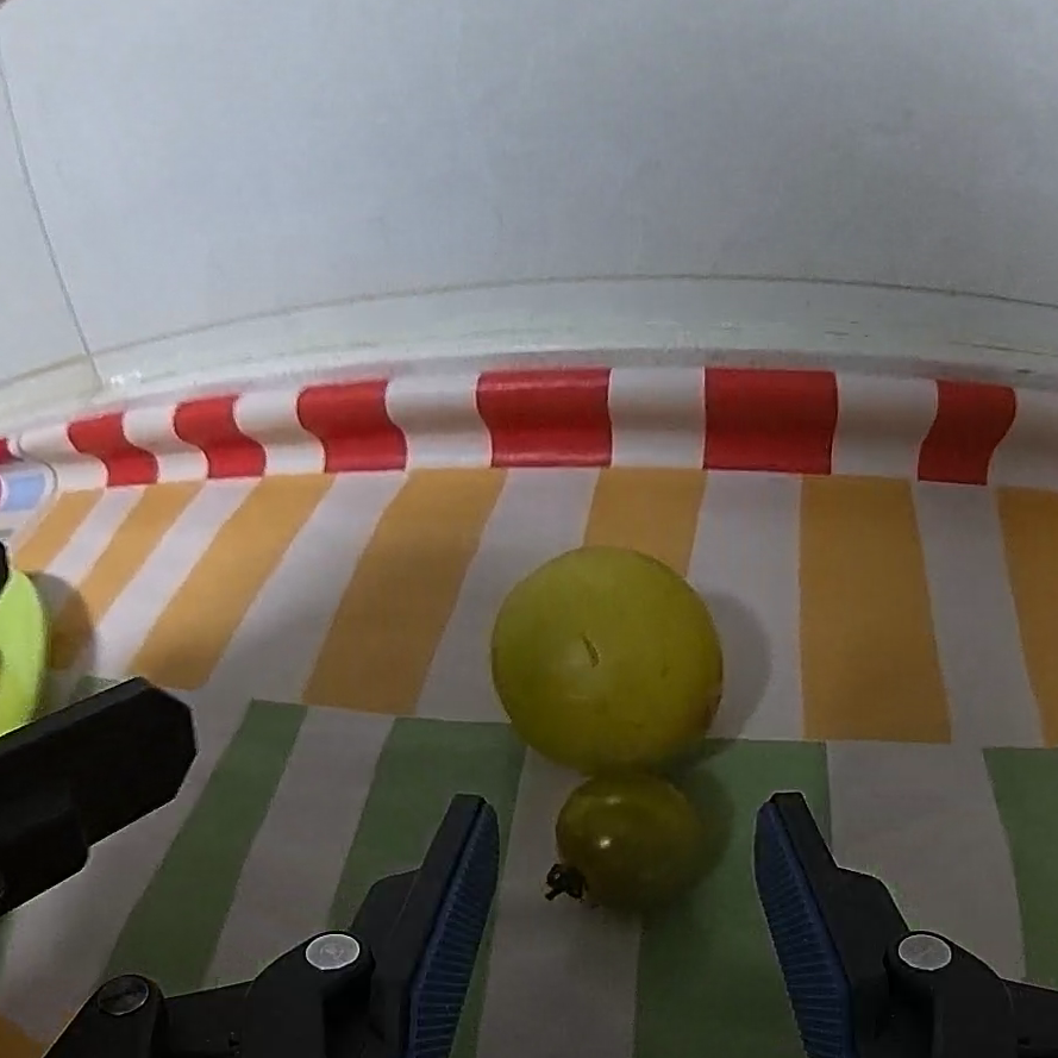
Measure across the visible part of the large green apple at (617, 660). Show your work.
True size ≈ 4.8 cm
Edges: (492, 660), (721, 660)
Size in the image = 721 - 492 = 229 px
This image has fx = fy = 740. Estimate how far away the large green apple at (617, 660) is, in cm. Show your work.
Depth = focal length · true size / size in the image = 740 · 4.8 / 229 = 15.5 cm
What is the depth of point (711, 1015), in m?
0.126
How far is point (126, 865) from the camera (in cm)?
15.2
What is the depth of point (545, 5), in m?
0.161
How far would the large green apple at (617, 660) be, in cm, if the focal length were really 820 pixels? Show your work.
Depth = focal length · true size / size in the image = 820 · 4.8 / 229 = 17.2 cm
